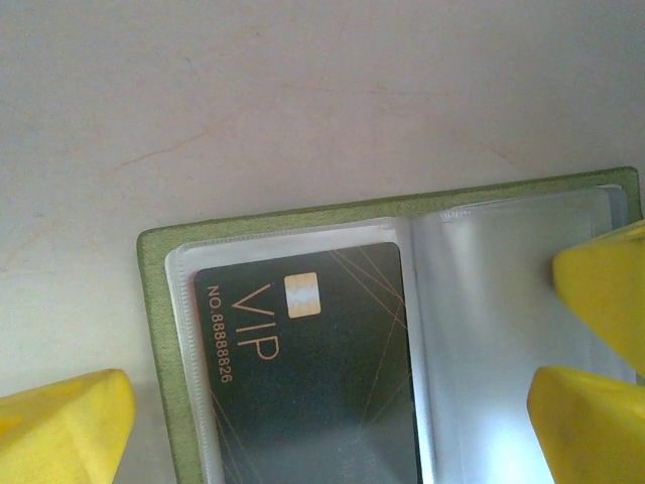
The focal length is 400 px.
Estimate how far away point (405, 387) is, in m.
0.113
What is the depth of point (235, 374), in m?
0.104
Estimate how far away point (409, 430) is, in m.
0.114
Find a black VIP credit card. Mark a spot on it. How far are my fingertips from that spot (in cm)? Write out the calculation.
Where the fingertips would meet: at (329, 389), depth ≈ 9.4 cm
Black VIP credit card: at (305, 332), depth ≈ 10.6 cm
Ahead = object depth − fingertip depth = 10.6 − 9.4 = 1.2 cm
Right of the fingertips ≈ -0.6 cm
Down from the fingertips ≈ -1.1 cm
Distance = √(ahead² + right² + down²) = √(1.2² + (-0.6)² + (-1.1)²) = 1.7 cm
